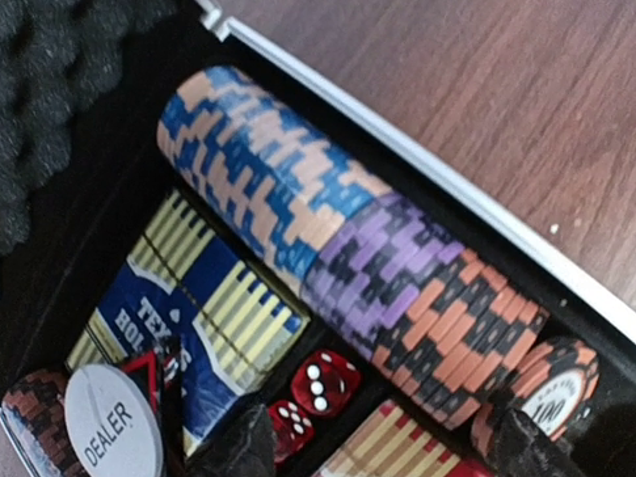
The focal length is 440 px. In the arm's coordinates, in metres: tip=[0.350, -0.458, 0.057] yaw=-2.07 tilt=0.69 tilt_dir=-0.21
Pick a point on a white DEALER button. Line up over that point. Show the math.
White DEALER button: pixel (110, 419)
Spot straight below the gripper: (400, 418)
Offset right in the image ~ -0.091 m
Offset up in the image ~ -0.011 m
Image right, in the arm's axes = (cos(yaw), sin(yaw)) = (cos(-2.07), sin(-2.07)) = (-0.479, -0.878)
Image up, in the arm's axes = (-sin(yaw), cos(yaw)) = (0.878, -0.479)
Move = offset right * image right + offset up * image up = -0.091 * (-0.479, -0.878) + (-0.011) * (0.878, -0.479) = (0.034, 0.085) m
Target = tip + move = (0.350, -0.458) + (0.034, 0.085) = (0.384, -0.373) m
Distance to move = sqrt(0.034**2 + 0.085**2) = 0.092 m
Lined up before the move (within 0.02 m)? 0.092 >= 0.02, so no
